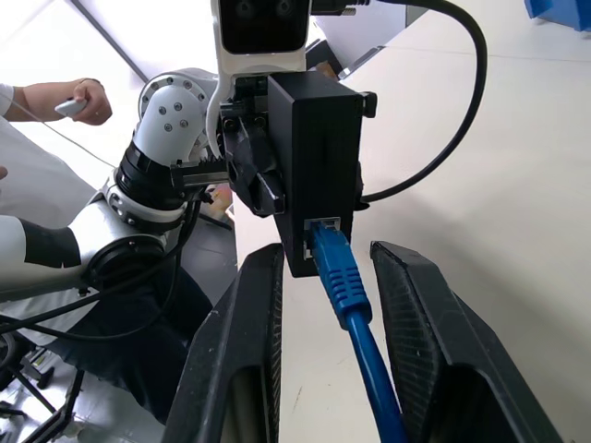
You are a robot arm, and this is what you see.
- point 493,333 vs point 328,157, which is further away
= point 328,157
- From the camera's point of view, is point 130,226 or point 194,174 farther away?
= point 130,226
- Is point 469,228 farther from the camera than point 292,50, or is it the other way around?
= point 469,228
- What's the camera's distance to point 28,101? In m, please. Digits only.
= 0.812
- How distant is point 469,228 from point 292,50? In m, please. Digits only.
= 0.182
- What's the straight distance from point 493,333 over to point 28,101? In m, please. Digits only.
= 1.018
